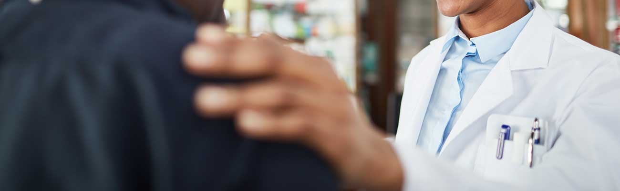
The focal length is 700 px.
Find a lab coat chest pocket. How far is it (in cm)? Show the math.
Pixel: (510, 149)
Edges: (477, 172), (546, 122)
Size in pixels = √((546 - 477)² + (172 - 122)²) = 85 px
Physical size ≈ 12.3 cm
Distance = focal length × physical size / size in pixels = 700 × 12.3 / 85 = 101.3 cm
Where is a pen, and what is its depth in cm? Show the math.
Pixel: (533, 141)
Edges: (529, 167), (537, 118)
Size in pixels = √((537 - 529)² + (167 - 118)²) = 50 px
Physical size ≈ 6.9 cm
Distance = focal length × physical size / size in pixels = 700 × 6.9 / 50 = 96.6 cm
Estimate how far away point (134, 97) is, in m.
0.52
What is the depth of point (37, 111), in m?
0.52
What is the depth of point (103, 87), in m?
0.52
